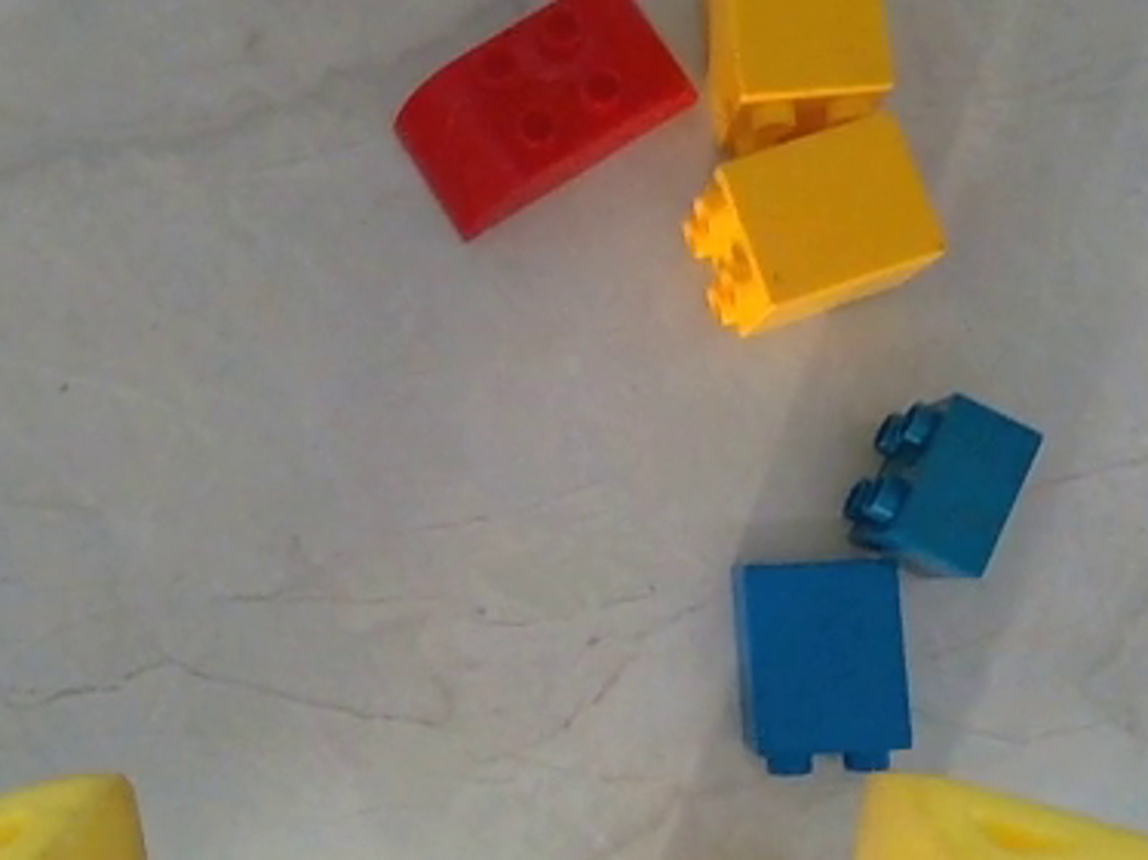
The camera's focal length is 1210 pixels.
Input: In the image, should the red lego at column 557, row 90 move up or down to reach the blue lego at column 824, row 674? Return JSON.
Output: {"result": "down"}
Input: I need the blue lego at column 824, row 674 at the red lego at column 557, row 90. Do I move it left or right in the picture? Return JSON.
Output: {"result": "left"}
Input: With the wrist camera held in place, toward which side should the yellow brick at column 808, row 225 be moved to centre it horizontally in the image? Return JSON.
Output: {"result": "left"}
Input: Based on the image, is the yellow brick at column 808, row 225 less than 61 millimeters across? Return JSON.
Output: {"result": true}
